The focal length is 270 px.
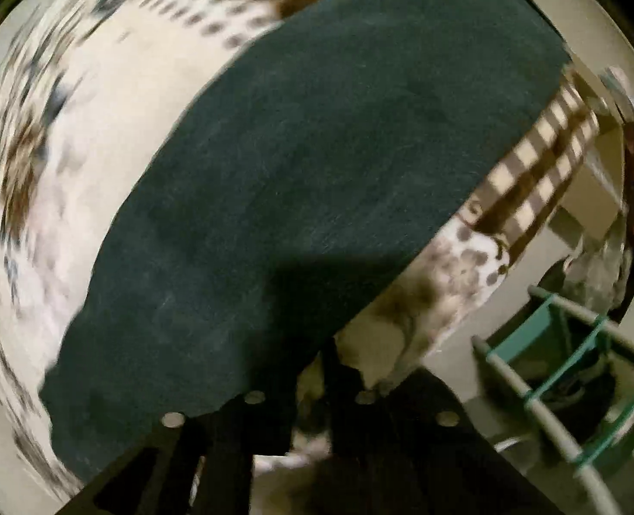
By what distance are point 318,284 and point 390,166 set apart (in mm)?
53

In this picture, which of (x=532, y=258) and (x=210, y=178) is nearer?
(x=210, y=178)

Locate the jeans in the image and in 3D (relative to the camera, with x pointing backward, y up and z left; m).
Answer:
(311, 179), at (-0.096, 0.029, 0.002)

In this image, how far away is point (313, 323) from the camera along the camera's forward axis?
105 millimetres

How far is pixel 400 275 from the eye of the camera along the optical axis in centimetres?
9.9

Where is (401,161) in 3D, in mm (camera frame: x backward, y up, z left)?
(-93, 37, -32)

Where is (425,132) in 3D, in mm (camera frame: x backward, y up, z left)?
(-90, 50, -42)

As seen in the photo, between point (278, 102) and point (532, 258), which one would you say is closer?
point (278, 102)

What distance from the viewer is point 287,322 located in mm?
106

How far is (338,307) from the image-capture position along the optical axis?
10.4 cm

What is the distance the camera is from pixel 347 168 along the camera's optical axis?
0.09 metres

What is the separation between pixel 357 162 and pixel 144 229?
0.322 feet

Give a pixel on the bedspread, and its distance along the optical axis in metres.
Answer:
(108, 127), 0.139 metres

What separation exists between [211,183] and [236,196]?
1.3 cm

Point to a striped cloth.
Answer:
(539,157)

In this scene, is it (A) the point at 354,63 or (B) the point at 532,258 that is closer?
(A) the point at 354,63

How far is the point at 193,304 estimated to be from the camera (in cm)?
10.8

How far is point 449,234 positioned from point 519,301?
2.445 ft

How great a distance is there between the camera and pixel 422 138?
3.56 inches

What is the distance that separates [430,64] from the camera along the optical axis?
0.08 meters
